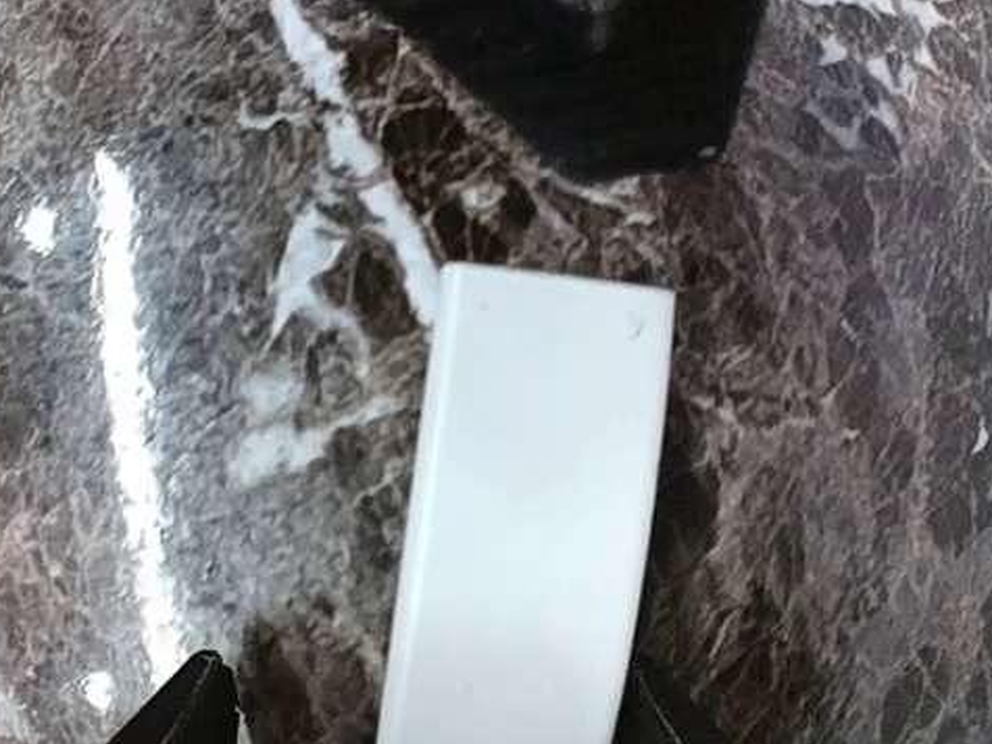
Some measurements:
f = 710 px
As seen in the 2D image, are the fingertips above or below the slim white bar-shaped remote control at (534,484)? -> The fingertips appear below the slim white bar-shaped remote control at (534,484) in the 2D image.
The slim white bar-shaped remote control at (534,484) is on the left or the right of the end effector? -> That's right.
